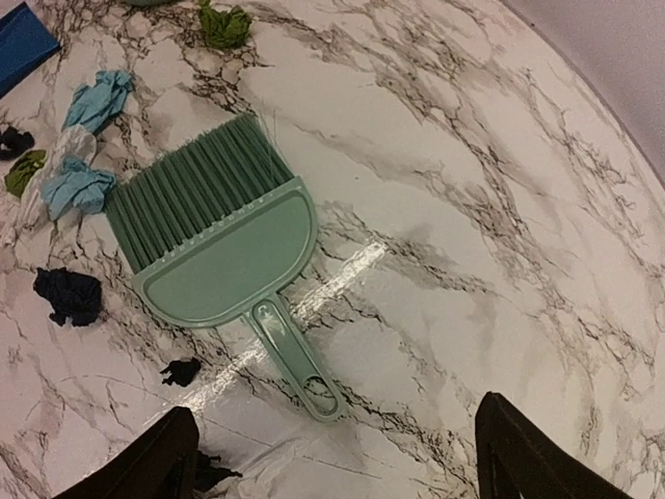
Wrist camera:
Question: In this picture, how far from the camera is the spot at (409, 53)? In cm, please. Return JSON.
Answer: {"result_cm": 26.3}

Question: camera to the spot at (602, 392) distance pls
In cm, please. Return JSON.
Answer: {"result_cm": 21.2}

Question: What is the true 3D distance from the spot at (263, 181) to the spot at (217, 137)? In cm, please. Return JSON.
Answer: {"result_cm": 4.6}

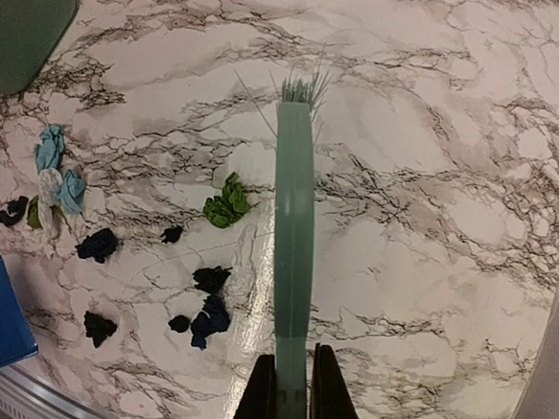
Question: In this picture, how far from the camera is the spot at (458, 115)? In cm, please. Return JSON.
Answer: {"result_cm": 31.5}

Question: camera to the spot at (221, 341) distance pls
In cm, please. Return JSON.
Answer: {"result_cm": 32.1}

Question: What is the true 3D distance from the spot at (221, 341) to the spot at (458, 115)? In cm, please. Return JSON.
Answer: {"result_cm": 35.0}

